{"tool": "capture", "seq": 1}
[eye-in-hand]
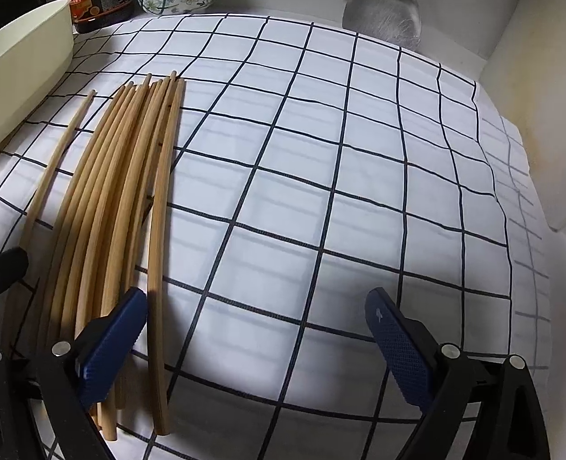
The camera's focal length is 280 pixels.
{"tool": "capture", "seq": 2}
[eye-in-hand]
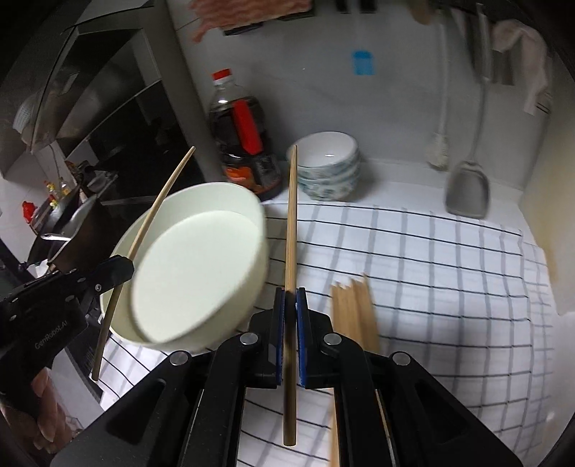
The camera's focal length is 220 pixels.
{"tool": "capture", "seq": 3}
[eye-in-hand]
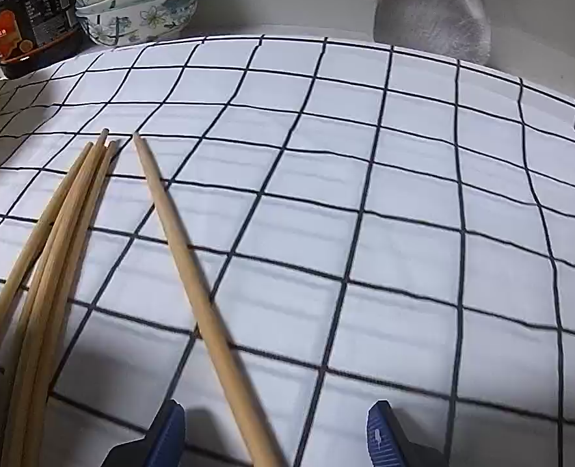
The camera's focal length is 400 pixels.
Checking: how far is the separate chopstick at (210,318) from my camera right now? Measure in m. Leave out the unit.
0.14
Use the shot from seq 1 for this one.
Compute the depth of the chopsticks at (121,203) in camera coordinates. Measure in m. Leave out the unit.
0.13
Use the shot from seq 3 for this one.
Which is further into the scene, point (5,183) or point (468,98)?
point (468,98)
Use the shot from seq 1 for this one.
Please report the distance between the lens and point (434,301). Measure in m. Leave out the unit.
0.13
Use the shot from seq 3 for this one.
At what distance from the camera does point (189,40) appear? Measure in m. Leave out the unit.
0.29
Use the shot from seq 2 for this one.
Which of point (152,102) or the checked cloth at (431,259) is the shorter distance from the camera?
checked cloth at (431,259)
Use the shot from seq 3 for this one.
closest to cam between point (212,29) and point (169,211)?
point (169,211)
